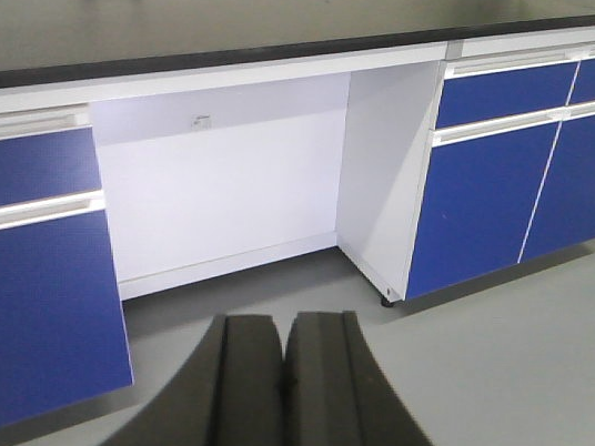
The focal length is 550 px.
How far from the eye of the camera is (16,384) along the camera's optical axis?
1.011 metres

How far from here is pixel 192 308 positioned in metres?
1.491

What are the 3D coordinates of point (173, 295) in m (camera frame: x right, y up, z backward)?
(-0.349, -0.205, -1.538)

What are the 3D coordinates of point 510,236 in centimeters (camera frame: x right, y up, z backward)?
(57.4, -3.7, -150.1)

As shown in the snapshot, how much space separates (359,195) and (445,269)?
301 mm

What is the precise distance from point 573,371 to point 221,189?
0.977 metres

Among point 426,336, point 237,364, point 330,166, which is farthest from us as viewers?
point 330,166

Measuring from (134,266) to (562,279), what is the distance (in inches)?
49.26

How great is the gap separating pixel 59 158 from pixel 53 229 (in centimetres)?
12.7

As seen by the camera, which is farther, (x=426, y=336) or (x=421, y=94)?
(x=426, y=336)

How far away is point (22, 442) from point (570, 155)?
1445 mm

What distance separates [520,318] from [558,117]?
54.6 centimetres

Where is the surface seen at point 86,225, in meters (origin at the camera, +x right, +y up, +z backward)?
(-0.358, -0.005, -0.920)

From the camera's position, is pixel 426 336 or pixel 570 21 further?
pixel 426 336

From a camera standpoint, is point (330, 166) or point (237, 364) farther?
point (330, 166)

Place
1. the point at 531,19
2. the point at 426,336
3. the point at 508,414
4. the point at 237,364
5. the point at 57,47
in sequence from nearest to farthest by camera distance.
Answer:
the point at 237,364
the point at 57,47
the point at 531,19
the point at 508,414
the point at 426,336

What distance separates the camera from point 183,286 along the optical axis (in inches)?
61.86

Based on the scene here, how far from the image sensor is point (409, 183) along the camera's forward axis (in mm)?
1296

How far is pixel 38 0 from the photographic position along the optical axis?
1.129 m

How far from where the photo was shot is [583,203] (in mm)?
1579

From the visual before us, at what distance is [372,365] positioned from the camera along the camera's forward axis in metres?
0.098

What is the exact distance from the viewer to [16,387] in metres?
1.014

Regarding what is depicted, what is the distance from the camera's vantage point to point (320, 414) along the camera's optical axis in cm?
8.4
